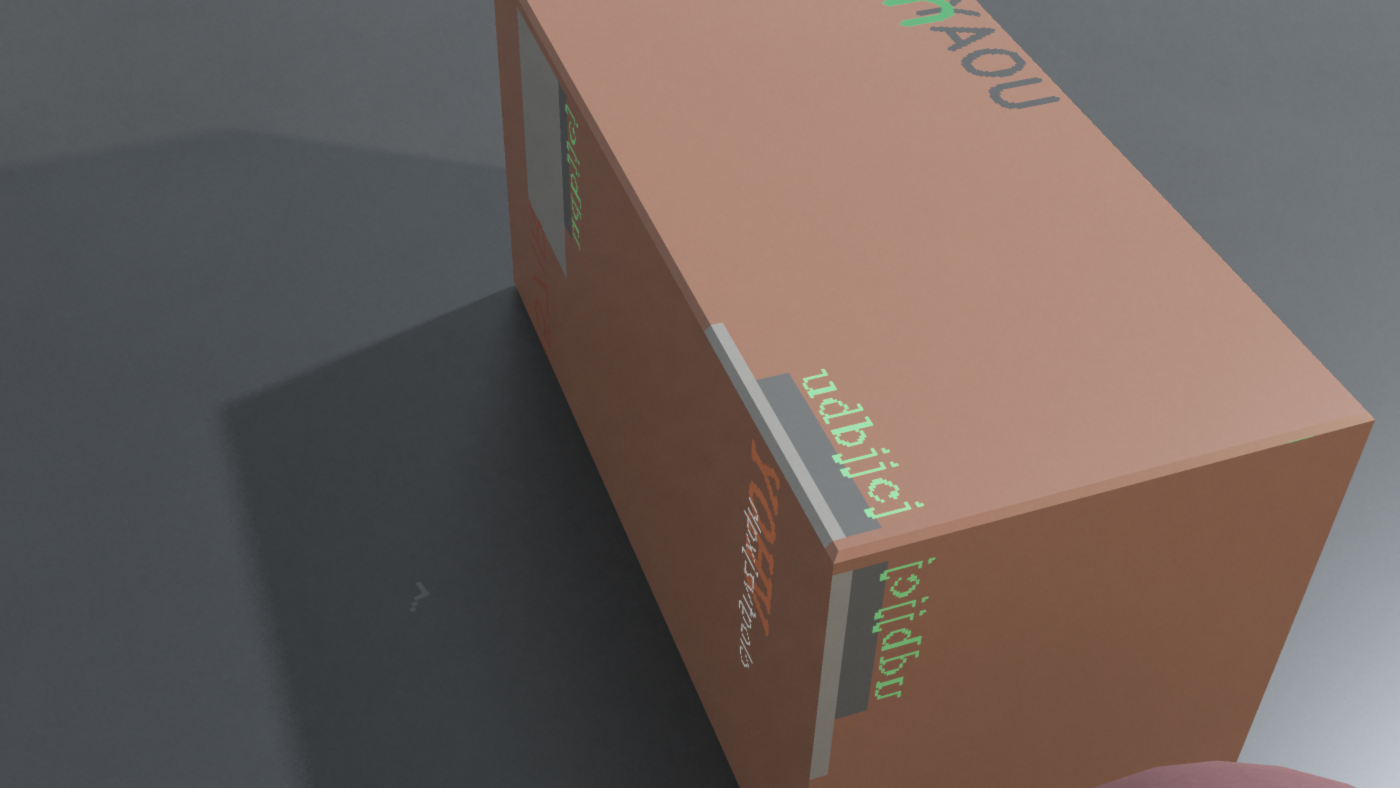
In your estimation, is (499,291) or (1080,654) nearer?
(1080,654)

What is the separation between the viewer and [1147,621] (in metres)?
0.19

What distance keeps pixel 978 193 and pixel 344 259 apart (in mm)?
136

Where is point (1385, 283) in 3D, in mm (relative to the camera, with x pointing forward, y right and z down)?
(303, 124, -20)

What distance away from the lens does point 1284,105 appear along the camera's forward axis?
0.35m

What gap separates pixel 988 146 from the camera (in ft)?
0.71

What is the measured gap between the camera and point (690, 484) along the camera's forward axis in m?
0.21

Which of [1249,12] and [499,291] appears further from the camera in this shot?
[1249,12]

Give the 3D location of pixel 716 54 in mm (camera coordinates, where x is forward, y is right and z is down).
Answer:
(231, 2, -47)

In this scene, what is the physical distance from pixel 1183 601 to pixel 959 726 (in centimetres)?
2.9

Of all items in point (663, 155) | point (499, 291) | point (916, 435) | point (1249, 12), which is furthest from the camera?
point (1249, 12)

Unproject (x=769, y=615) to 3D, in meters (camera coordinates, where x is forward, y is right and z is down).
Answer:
(0.188, 0.008, 0.025)

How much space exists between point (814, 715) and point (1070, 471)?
0.04m

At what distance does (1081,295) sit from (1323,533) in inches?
1.53

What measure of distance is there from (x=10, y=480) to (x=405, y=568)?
6.6 centimetres

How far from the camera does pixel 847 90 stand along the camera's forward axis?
0.736 ft

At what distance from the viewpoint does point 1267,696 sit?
9.18 inches

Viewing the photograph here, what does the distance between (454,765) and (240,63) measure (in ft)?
0.61

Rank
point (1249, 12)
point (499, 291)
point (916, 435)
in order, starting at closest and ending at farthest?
point (916, 435)
point (499, 291)
point (1249, 12)

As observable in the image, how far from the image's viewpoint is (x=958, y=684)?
0.608 ft

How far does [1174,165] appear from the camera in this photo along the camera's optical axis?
32.9 cm

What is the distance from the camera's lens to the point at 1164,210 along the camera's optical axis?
0.21 metres
